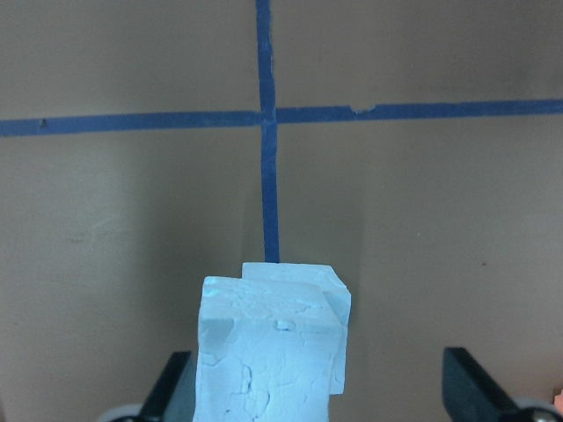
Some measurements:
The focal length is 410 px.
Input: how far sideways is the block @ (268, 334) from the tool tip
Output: left by 20 mm
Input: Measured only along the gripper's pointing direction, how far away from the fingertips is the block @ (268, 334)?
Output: 35 mm
